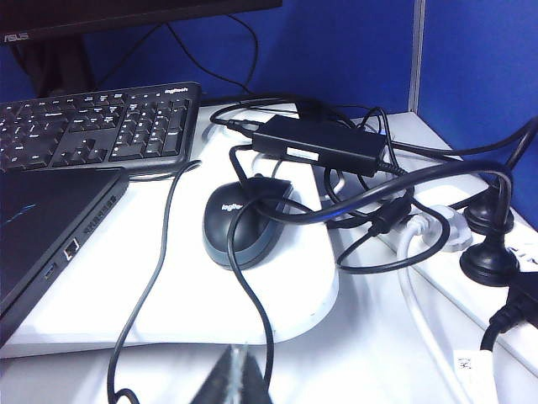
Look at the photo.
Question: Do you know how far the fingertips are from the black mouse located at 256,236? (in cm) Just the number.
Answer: 15.9

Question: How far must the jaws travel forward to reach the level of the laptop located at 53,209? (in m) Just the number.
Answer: 0.206

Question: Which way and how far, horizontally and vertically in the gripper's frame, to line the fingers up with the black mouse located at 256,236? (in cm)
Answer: 0.5 to the left / 7.1 down

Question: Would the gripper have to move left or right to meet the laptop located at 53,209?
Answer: left

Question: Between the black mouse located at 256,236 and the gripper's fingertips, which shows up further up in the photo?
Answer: the black mouse located at 256,236

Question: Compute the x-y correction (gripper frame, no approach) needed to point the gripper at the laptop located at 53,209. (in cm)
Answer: 18.1 to the left / 9.4 down

